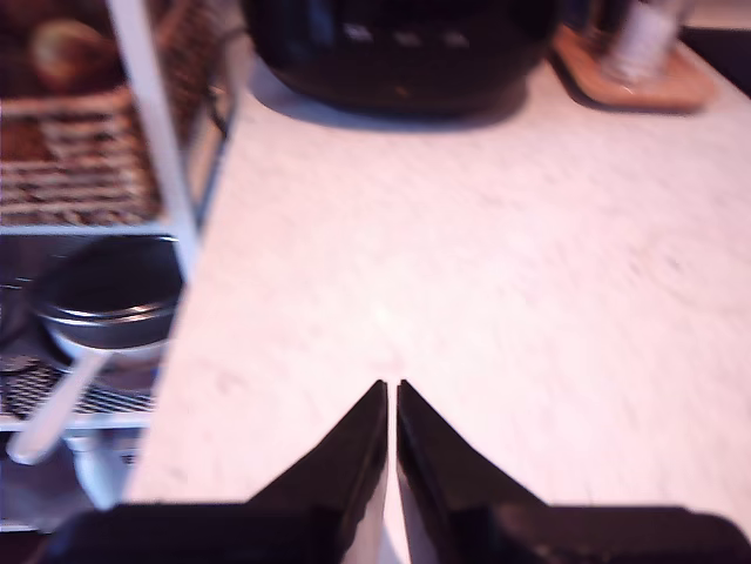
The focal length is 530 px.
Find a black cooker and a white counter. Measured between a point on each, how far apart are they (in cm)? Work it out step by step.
Black cooker: at (400, 54), depth: about 34.6 cm
White counter: at (469, 294), depth: about 28.2 cm
Offset in the image plane: about 15.7 cm
Depth offset = 34.6 - 28.2 = 6.4 cm
Distance = sqrt(offset in the image plane^2 + depth offset^2) = sqrt(15.7^2 + 6.4^2) = 17.0 cm
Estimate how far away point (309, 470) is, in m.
0.088
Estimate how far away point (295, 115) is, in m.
0.415
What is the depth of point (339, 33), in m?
0.342
